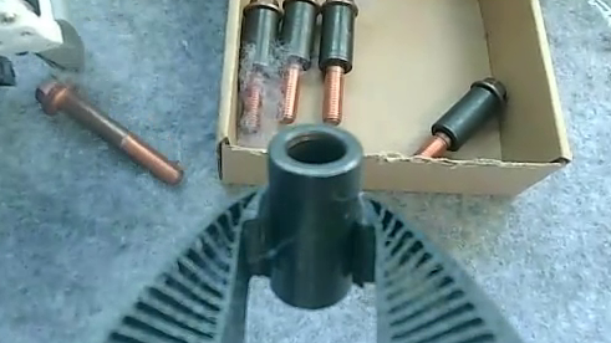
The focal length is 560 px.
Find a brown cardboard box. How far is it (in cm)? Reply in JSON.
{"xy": [453, 19], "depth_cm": 33.4}
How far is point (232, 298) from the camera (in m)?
0.094
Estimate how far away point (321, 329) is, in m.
0.243
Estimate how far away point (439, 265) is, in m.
0.102
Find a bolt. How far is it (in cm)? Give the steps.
Location: (57, 97)
Endpoints: (37, 87), (184, 172)
Apparent size = √((184 - 37)² + (172 - 87)²) = 170 px
Physical size ≈ 7.7 cm
Depth = focal length × physical size / apparent size = 560 × 7.7 / 170 = 25.4 cm
